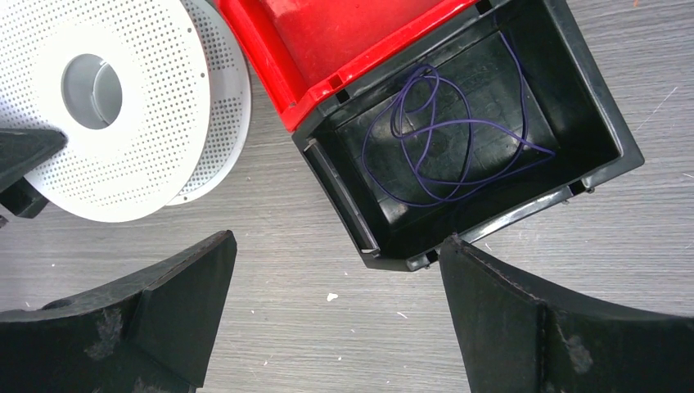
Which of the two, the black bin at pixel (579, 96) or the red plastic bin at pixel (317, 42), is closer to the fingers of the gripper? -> the black bin
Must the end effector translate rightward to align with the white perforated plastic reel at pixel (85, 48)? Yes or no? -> no
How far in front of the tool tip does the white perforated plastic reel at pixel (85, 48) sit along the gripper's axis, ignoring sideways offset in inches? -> 6.5 in
